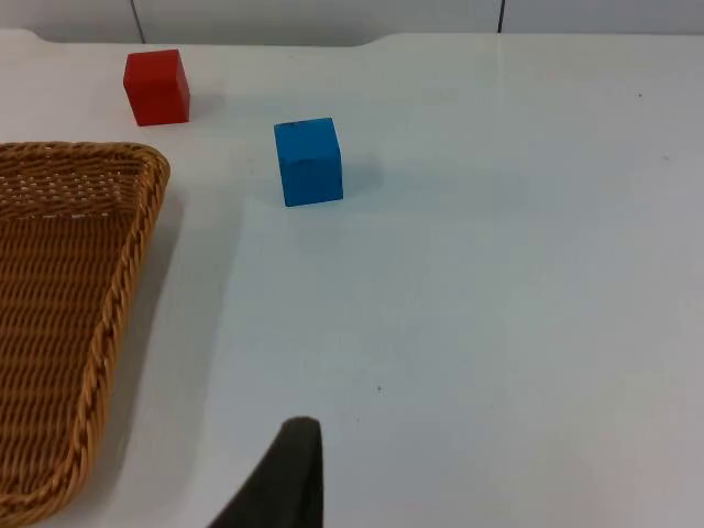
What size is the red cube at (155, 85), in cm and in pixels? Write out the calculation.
True size: about 6.5 cm
Endpoints: (153, 52), (159, 123)
Apparent size = sqrt((159 - 153)^2 + (123 - 52)^2) = 71 px
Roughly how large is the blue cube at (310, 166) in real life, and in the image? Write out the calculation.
True size: about 6.7 cm
Endpoints: (303, 121), (316, 202)
Apparent size = sqrt((316 - 303)^2 + (202 - 121)^2) = 82 px
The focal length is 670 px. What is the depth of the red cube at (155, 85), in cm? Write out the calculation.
Distance = focal length * true size / apparent size = 670 * 6.5 / 71 = 61.3 cm
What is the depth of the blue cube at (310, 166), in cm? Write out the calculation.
Distance = focal length * true size / apparent size = 670 * 6.7 / 82 = 54.7 cm
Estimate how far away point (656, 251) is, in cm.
52.1
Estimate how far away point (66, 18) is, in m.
0.763
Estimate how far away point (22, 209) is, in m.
0.544
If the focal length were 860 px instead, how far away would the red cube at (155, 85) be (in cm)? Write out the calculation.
Distance = focal length * true size / apparent size = 860 * 6.5 / 71 = 78.7 cm
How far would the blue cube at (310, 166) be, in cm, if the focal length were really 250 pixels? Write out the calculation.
Distance = focal length * true size / apparent size = 250 * 6.7 / 82 = 20.4 cm
